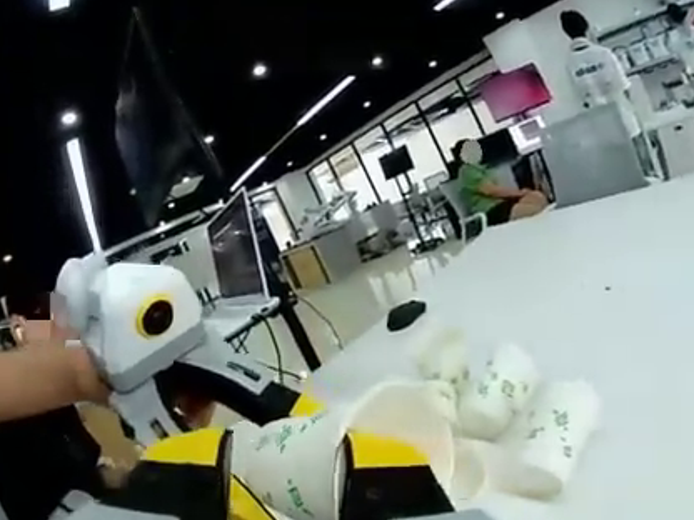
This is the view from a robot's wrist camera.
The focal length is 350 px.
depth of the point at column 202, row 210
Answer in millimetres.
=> 5175 mm from the camera.
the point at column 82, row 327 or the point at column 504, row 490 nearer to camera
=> Looks like the point at column 82, row 327.
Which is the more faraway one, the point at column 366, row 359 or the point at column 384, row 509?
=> That would be the point at column 366, row 359.
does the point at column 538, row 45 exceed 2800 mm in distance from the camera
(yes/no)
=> Yes
